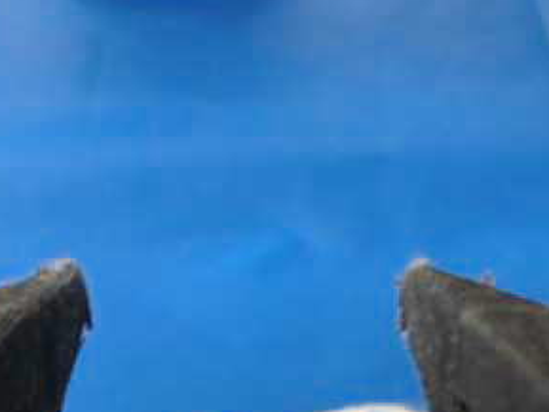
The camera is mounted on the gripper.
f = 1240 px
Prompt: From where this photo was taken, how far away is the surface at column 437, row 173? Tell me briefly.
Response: 22.7 in or so.

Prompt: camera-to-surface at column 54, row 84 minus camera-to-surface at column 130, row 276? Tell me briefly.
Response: About 4.0 in further away.

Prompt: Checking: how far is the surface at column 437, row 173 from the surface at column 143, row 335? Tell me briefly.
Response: Somewhere around 6.4 in.

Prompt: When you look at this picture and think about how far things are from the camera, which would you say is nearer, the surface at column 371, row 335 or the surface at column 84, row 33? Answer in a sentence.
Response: The surface at column 371, row 335 is closer.

